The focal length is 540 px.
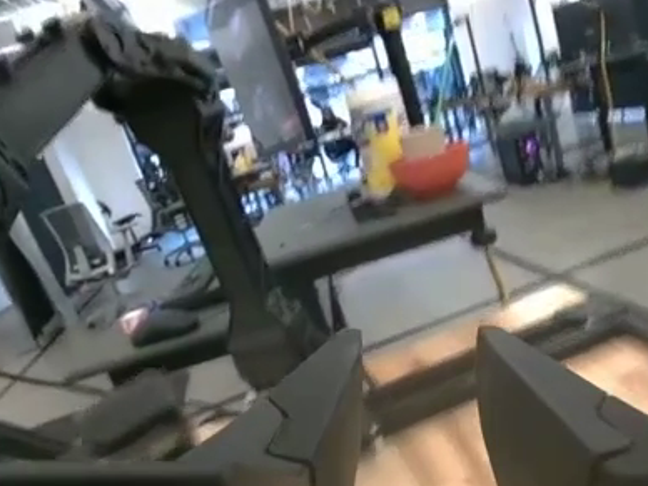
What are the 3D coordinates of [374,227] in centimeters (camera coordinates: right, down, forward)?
(8.3, -2.3, 86.3)

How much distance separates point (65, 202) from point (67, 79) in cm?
484.4

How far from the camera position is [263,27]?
86.0 centimetres

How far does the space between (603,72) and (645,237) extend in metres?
1.738

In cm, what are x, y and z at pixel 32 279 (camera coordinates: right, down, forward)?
(-231.8, 29.9, 453.4)

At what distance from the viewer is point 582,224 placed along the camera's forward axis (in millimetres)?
3368

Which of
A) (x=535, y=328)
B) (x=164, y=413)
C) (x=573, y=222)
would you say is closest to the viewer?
(x=164, y=413)

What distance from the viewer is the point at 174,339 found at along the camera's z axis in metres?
0.893

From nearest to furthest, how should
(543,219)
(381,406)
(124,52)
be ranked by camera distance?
1. (124,52)
2. (381,406)
3. (543,219)

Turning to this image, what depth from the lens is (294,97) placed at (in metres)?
0.852

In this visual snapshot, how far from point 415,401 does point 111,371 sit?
0.525 meters

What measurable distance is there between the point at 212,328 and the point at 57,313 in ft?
13.718

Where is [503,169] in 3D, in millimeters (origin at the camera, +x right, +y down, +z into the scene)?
(1692, -688, 4978)

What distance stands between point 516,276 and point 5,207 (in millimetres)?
2957

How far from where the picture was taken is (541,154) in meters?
4.649

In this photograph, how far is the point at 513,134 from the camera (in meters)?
4.719

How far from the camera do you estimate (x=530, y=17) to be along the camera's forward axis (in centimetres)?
465.6

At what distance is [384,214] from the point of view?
905 millimetres

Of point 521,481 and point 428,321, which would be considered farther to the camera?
point 428,321

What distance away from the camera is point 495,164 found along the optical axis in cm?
522.1

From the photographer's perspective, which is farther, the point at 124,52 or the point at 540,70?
the point at 540,70

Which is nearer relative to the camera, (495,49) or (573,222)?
(573,222)

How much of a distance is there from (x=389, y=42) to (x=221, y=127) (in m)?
0.807
